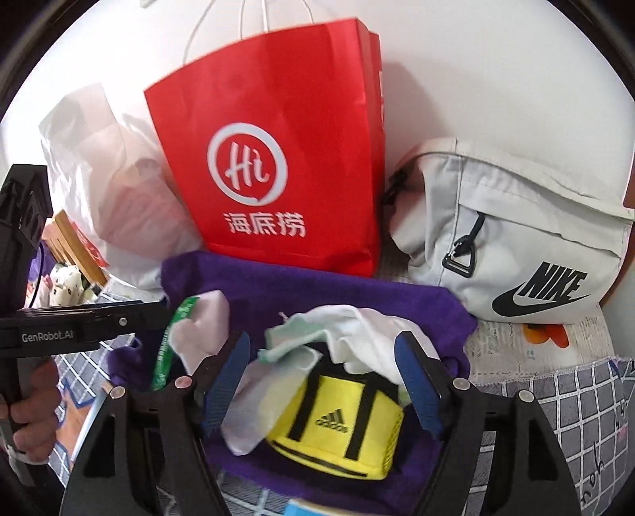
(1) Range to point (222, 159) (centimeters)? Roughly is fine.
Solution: roughly 20 centimeters
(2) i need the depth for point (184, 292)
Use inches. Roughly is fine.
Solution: roughly 11 inches
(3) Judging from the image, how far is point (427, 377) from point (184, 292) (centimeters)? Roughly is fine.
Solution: roughly 30 centimeters
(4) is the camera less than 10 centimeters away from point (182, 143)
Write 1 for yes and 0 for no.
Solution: 0
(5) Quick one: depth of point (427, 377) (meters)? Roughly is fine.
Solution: roughly 0.08 meters
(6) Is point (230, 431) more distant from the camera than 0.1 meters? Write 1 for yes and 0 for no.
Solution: 1
